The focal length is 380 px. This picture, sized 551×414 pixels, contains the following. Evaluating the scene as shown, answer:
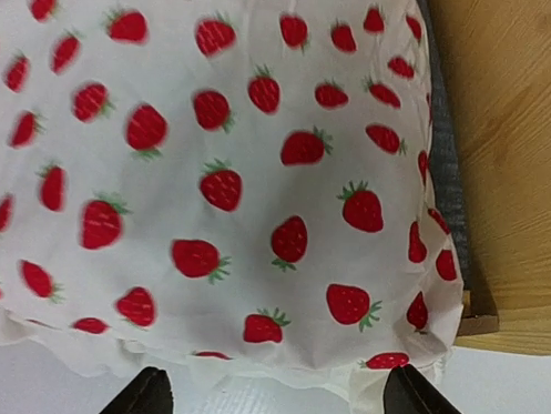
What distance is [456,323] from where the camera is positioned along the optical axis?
148mm

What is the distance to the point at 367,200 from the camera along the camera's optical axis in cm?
15.0

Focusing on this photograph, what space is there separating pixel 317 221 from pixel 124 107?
0.086 m

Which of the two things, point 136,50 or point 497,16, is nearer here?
point 136,50

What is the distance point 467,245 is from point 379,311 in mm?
99

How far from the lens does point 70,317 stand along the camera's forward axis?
135 millimetres

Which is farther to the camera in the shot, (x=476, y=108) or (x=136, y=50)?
(x=476, y=108)

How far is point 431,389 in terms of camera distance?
0.078 meters

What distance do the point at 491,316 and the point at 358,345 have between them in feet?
0.285

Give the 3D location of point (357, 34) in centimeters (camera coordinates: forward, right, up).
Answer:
(17.6, 4.1, 8.7)

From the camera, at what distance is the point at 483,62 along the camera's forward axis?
181 millimetres

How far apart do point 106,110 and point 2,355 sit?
0.272 m

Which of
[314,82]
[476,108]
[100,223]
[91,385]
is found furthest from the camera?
[91,385]

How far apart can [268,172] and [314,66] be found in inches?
2.18

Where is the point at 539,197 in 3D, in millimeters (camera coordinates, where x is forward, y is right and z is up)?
(145, 120, 4)

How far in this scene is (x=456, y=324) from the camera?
14.8 cm

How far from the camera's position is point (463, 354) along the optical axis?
26.2 centimetres

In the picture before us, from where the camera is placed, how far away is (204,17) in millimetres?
143

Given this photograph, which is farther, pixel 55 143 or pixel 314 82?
pixel 314 82

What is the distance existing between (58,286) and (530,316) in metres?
0.204

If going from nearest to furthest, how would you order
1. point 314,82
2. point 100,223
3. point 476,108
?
point 100,223 < point 314,82 < point 476,108

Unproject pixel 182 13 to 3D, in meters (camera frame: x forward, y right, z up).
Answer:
(0.140, -0.039, 0.079)

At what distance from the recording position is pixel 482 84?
0.185m
